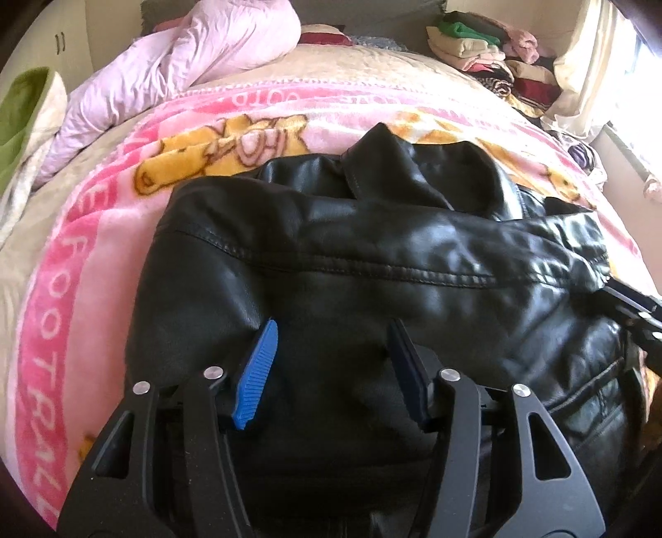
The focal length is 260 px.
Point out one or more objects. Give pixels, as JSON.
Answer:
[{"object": "pink blanket", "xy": [61, 290]}]

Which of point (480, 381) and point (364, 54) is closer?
point (480, 381)

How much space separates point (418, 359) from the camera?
0.081 m

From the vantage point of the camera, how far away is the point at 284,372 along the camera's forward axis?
3.83 inches

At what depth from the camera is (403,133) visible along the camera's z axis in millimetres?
295

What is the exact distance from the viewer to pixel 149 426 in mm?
44

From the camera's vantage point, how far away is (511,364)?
0.340ft

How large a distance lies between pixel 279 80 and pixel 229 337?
0.520m

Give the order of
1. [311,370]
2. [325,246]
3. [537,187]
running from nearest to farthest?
[311,370] < [325,246] < [537,187]

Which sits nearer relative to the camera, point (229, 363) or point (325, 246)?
point (229, 363)

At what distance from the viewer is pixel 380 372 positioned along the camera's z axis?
0.101 meters

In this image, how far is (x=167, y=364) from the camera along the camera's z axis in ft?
0.284

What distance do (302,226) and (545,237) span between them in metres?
0.196

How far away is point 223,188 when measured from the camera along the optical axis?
5.70 inches

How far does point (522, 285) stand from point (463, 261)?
0.047 m

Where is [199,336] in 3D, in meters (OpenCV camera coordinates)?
(-0.057, 0.031, 0.097)

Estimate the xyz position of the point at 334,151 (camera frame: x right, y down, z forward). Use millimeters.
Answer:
(5, -120, 254)

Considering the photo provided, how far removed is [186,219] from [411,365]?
0.137 metres
